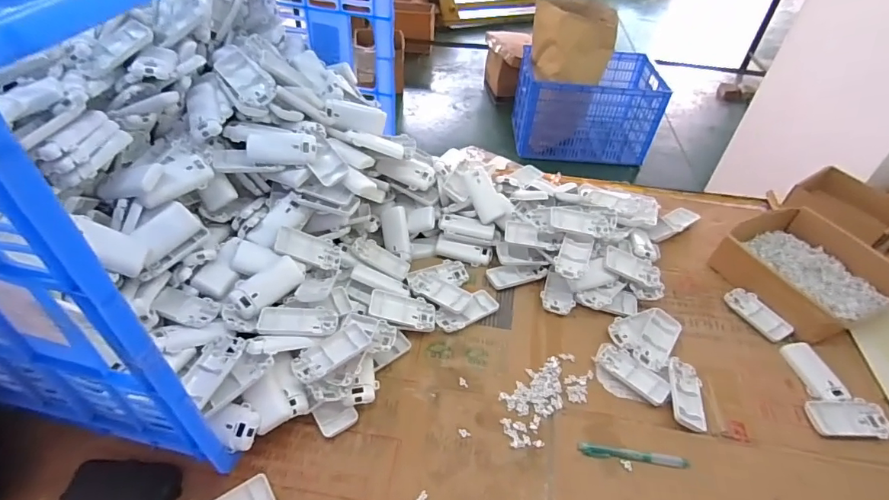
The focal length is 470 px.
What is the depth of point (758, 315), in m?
0.715
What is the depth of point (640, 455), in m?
0.552
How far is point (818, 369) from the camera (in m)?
0.643
